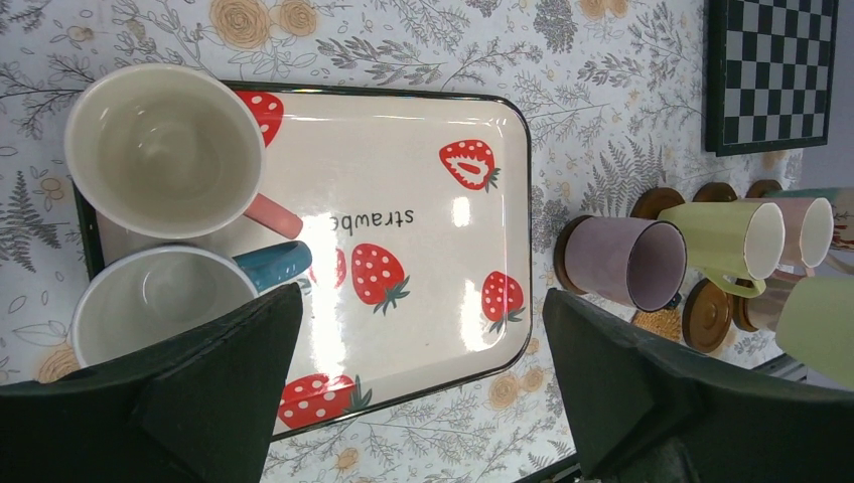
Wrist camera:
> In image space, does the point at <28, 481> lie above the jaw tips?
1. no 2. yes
1
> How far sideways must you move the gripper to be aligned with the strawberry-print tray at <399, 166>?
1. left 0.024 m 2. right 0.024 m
1
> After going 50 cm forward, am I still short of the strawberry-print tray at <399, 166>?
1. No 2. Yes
1
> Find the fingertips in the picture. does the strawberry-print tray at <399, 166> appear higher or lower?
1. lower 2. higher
2
